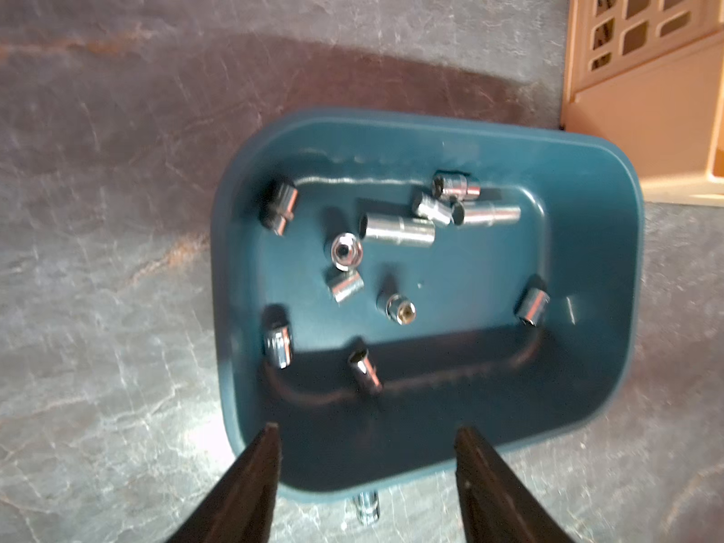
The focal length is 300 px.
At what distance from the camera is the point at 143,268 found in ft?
0.547

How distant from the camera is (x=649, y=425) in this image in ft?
1.050

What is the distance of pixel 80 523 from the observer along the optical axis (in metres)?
0.171

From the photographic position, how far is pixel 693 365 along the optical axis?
1.092 feet

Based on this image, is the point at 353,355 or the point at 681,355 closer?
the point at 353,355

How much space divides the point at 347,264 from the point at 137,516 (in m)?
0.183

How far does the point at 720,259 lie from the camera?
1.070 feet

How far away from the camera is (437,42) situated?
203 millimetres

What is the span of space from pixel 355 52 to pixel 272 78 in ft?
0.179

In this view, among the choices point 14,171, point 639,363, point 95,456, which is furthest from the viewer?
point 639,363

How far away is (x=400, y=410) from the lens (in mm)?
197

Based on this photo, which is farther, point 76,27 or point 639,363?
point 639,363

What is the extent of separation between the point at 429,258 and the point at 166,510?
0.218 metres

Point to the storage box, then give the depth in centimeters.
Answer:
(595, 154), 17.4 centimeters

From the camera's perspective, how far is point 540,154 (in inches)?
6.97

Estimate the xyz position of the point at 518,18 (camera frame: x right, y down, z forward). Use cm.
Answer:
(11.4, -17.3, 21.9)

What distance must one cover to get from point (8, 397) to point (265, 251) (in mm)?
142

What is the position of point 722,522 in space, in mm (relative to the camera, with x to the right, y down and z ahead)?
(467, 304, 388)
